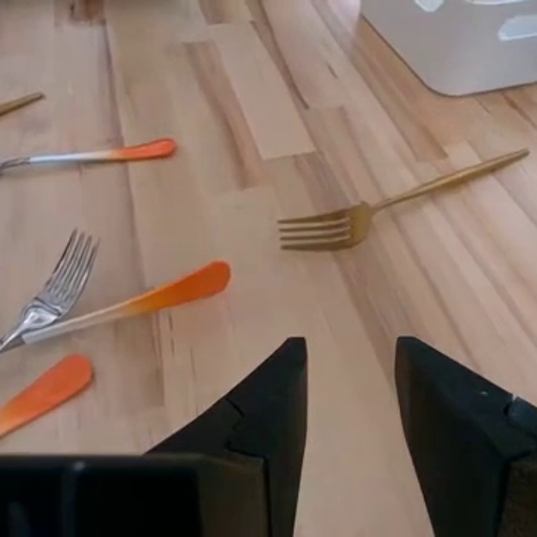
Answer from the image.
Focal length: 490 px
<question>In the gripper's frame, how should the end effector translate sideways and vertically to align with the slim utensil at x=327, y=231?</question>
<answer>2 millimeters left / 27 millimeters down.</answer>
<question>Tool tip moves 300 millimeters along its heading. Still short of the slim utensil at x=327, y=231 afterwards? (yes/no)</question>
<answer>No.</answer>
